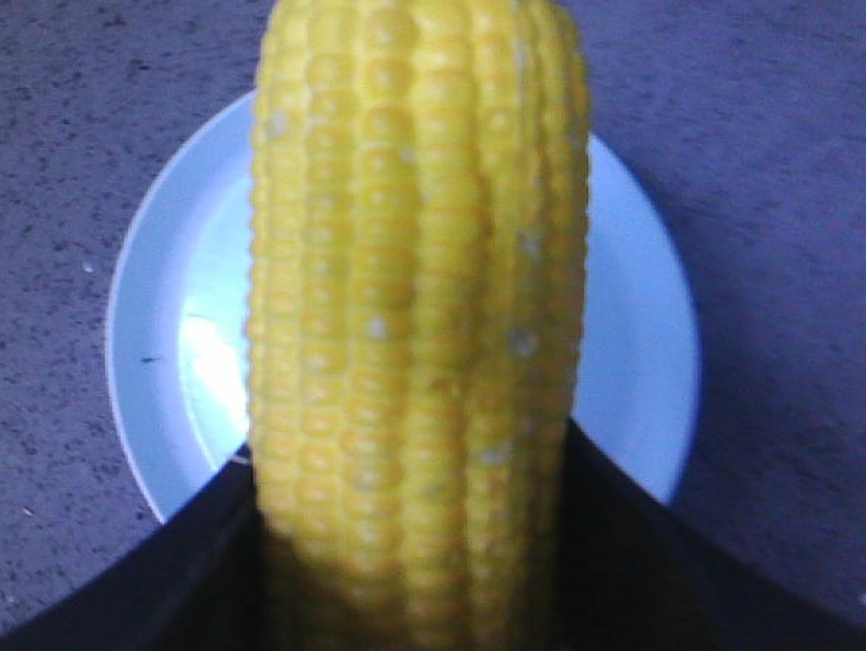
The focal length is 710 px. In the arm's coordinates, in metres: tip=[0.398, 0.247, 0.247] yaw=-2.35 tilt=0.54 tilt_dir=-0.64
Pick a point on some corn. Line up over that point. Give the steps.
Corn: at (420, 136)
Spot straight below the gripper: (419, 483)
Error right in the image ~ 0.004 m
Error up in the image ~ 0.041 m
Image right, in the arm's axes = (cos(yaw), sin(yaw)) = (cos(-2.35), sin(-2.35)) = (-0.703, -0.711)
Image up, in the arm's axes = (-sin(yaw), cos(yaw)) = (0.711, -0.703)
Move = error right * image right + error up * image up = 0.004 * (-0.703, -0.711) + 0.041 * (0.711, -0.703) = (0.026, -0.032) m
Target = tip + move = (0.398, 0.247) + (0.026, -0.032) = (0.424, 0.215) m
Length of the move = sqrt(0.026**2 + (-0.032)**2) = 0.041 m
Lined up before moving (within 0.02 m)? 0.041 >= 0.02, so no
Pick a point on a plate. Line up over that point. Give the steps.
Plate: at (177, 304)
Spot straight below the gripper: (419, 483)
Error right in the image ~ -0.091 m
Error up in the image ~ 0.051 m
Image right, in the arm's axes = (cos(yaw), sin(yaw)) = (cos(-2.35), sin(-2.35)) = (-0.703, -0.711)
Image up, in the arm's axes = (-sin(yaw), cos(yaw)) = (0.711, -0.703)
Move = error right * image right + error up * image up = -0.091 * (-0.703, -0.711) + 0.051 * (0.711, -0.703) = (0.100, 0.029) m
Target = tip + move = (0.398, 0.247) + (0.100, 0.029) = (0.498, 0.276) m
Length of the move = sqrt(0.100**2 + 0.029**2) = 0.104 m
Lined up before moving (within 0.02 m)? 0.104 >= 0.02, so no
